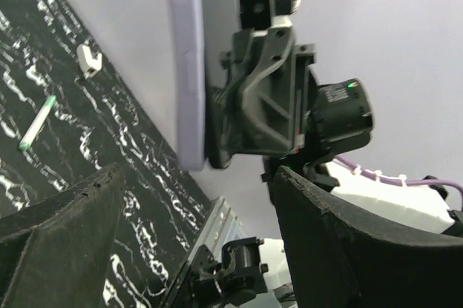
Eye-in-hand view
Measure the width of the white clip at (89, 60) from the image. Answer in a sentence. From the image, the width of the white clip at (89, 60) is estimated at 4.8cm.
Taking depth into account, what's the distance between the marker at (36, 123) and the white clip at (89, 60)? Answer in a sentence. The distance of the marker at (36, 123) from the white clip at (89, 60) is about 20.9cm.
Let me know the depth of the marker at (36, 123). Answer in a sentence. The picture puts the marker at (36, 123) at a depth of 47.4cm.
